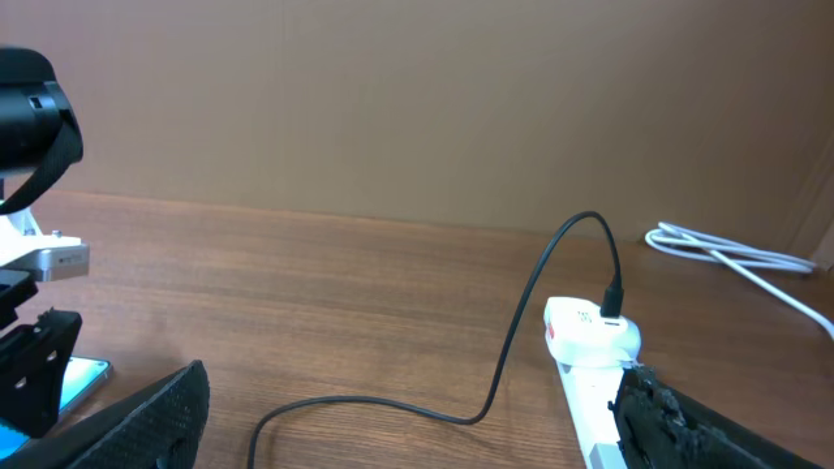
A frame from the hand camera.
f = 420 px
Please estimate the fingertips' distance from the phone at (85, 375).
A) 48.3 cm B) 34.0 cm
B)

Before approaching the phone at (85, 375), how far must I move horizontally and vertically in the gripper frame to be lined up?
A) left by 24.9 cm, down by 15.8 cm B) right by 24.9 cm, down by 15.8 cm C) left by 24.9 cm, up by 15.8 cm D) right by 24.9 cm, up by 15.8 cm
A)

